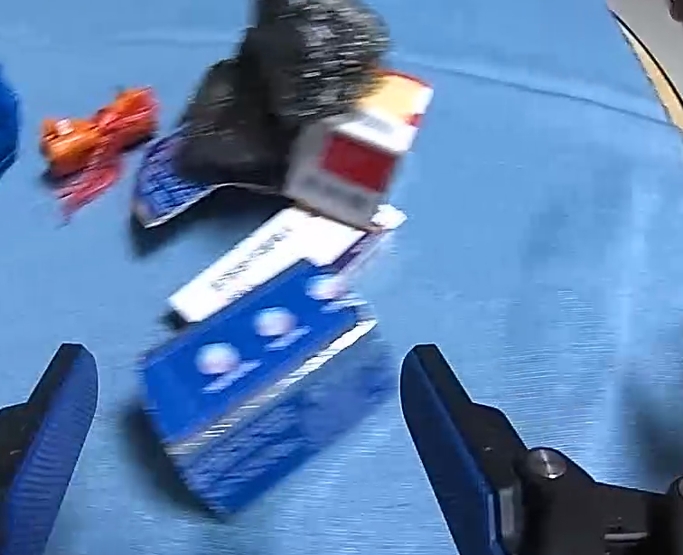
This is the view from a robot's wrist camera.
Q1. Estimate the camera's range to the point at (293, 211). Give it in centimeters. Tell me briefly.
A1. In camera coordinates, the point at (293, 211) has a depth of 26.6 cm.

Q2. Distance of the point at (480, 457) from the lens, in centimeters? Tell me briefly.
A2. Seen from the camera, the point at (480, 457) lies at a depth of 8.4 cm.

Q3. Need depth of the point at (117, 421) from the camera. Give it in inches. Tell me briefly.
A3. The range from the camera to the point at (117, 421) is 8.5 in.

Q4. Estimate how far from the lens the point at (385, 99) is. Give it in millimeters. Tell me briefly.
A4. Looking through the camera, the point at (385, 99) is about 255 mm away.

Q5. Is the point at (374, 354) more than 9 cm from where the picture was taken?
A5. yes

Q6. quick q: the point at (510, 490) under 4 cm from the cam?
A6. no

